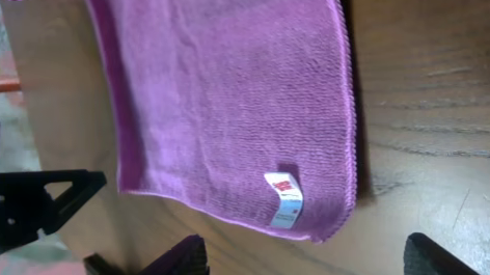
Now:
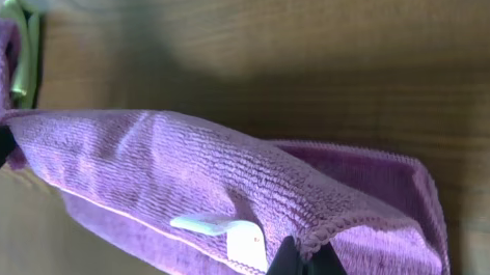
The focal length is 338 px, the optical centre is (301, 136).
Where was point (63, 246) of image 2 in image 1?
[81, 54]
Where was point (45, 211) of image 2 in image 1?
[64, 39]
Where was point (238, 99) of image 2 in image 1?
out of view
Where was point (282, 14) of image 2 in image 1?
out of view
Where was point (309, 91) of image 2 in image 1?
out of view
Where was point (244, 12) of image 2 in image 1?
out of view
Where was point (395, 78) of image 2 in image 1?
out of view
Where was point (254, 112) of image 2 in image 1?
out of view
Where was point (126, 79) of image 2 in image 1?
out of view
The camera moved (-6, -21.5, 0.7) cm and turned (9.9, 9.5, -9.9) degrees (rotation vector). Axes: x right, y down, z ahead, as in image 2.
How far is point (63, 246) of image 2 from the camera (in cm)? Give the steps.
Match in image 1: (81, 54)
Lens distortion: small
With the camera's turn undone = (81, 54) rotated by (-9.9, -9.5, 9.9) degrees = (17, 63)
Parallax in y = 63 - 246 = -183 px
Pixels from centre = 63 - 136 = -73 px
Depth = (focal length * move down - pixels from centre * move ahead) / parallax = (338 * (-21.5) - (-73) * 0.7) / (-183) = (-7267 - (-51.1)) / (-183) = -7215.9 / (-183) = 39.4 cm
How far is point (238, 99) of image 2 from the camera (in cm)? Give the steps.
Match in image 1: out of view, so can't triangulate
Depth ~ 23.8 cm
